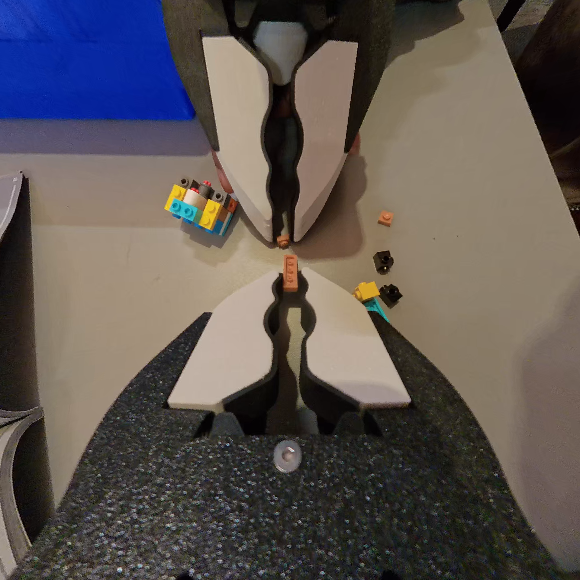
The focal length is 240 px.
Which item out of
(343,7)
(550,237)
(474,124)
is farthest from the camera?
(474,124)

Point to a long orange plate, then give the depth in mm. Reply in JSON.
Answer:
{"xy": [290, 273], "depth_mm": 138}

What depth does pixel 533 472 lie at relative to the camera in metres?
0.123

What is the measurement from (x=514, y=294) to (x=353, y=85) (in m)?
0.148

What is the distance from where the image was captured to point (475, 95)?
7.42 inches

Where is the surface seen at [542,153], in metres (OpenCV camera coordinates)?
(0.179, -0.097, 0.173)

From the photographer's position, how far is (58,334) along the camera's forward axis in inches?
5.74

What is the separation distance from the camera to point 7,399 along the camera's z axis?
0.448 ft

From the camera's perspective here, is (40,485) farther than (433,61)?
No

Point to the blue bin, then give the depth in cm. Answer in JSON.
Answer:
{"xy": [88, 59], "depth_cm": 14.4}

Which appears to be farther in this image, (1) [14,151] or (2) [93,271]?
(1) [14,151]

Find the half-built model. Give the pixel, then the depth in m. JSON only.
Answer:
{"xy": [202, 207], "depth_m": 0.147}

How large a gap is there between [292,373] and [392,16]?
0.551ft

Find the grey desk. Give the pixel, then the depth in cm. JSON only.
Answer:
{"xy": [125, 282], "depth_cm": 15.4}

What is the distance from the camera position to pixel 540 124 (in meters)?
0.200

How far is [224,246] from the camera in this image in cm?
16.0

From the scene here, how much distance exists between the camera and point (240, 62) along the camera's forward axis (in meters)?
0.104

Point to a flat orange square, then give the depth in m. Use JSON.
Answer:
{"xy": [385, 217], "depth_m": 0.157}

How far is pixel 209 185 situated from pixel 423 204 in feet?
0.460

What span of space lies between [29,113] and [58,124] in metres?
0.019

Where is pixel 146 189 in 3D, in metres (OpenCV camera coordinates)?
(-0.101, -0.071, 0.172)

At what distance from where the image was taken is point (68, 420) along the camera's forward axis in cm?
13.3

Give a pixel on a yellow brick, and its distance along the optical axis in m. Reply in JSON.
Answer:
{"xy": [367, 290], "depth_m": 0.133}
